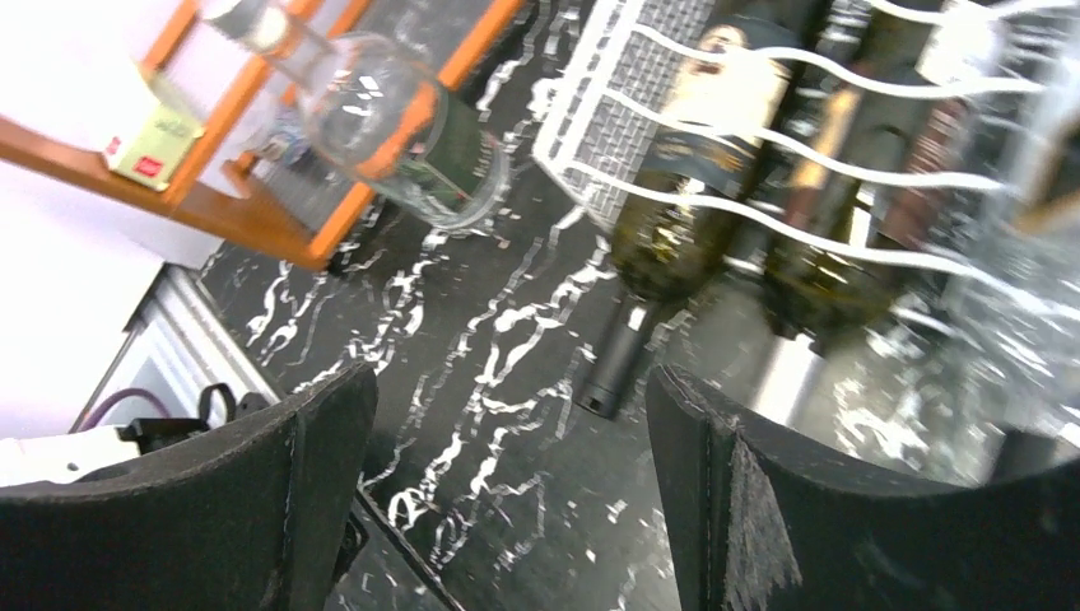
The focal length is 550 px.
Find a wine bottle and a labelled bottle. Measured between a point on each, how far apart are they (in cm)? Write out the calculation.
Wine bottle: at (729, 94), depth ≈ 30.9 cm
Labelled bottle: at (399, 134), depth ≈ 35.4 cm
Difference across the image ≈ 19.7 cm
Depth difference = 35.4 − 30.9 = 4.5 cm
Total distance = √(difference across the image² + depth difference²) = √(19.7² + 4.5²) = 20.2 cm
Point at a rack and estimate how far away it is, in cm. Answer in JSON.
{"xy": [252, 222], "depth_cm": 47.0}
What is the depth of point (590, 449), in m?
0.38
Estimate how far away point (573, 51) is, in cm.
46.0
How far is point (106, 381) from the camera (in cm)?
64.7
